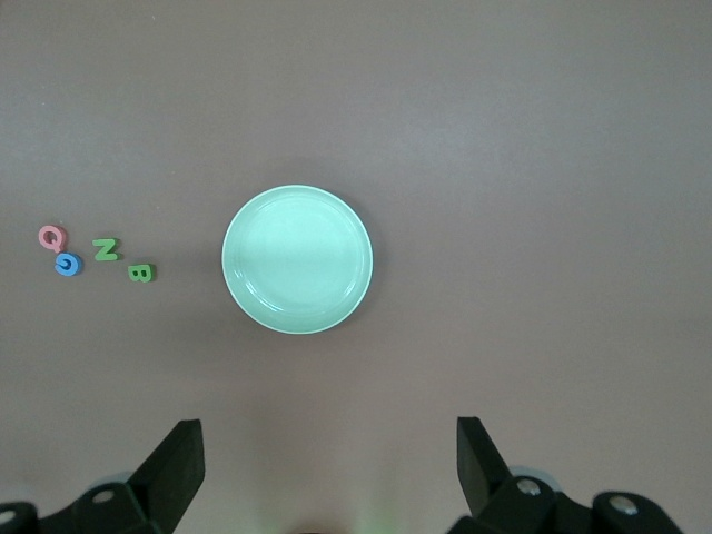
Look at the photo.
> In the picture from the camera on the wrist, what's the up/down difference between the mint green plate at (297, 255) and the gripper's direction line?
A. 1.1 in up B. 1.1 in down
A
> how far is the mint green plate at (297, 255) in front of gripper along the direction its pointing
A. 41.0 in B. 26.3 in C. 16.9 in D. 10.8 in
C
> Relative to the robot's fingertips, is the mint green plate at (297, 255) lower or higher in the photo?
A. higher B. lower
A
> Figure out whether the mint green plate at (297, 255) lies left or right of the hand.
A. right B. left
B
